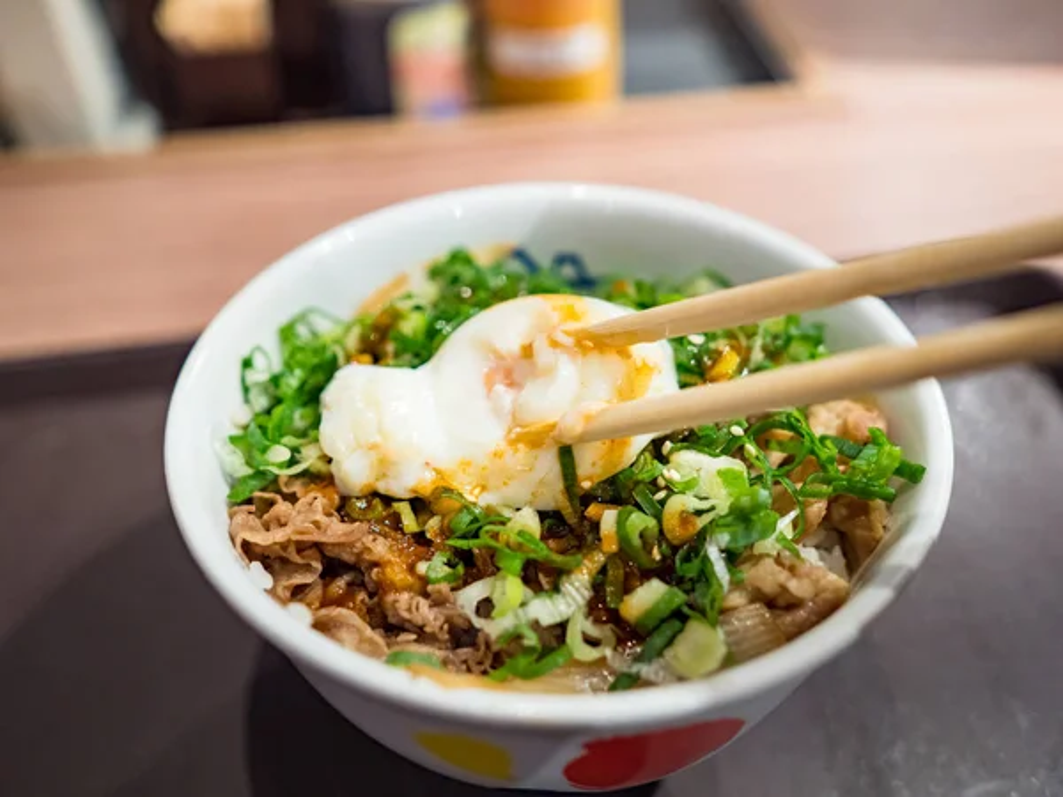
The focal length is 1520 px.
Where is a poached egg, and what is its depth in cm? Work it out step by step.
Location: (491, 406)
Edges: (325, 448), (672, 356)
Size in pixels = √((672 - 325)² + (448 - 356)²) = 359 px
Actual size ≈ 6.8 cm
Depth = focal length × actual size / size in pixels = 1520 × 6.8 / 359 = 28.8 cm
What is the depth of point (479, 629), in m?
0.270
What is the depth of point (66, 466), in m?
0.359
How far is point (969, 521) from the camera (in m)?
0.341
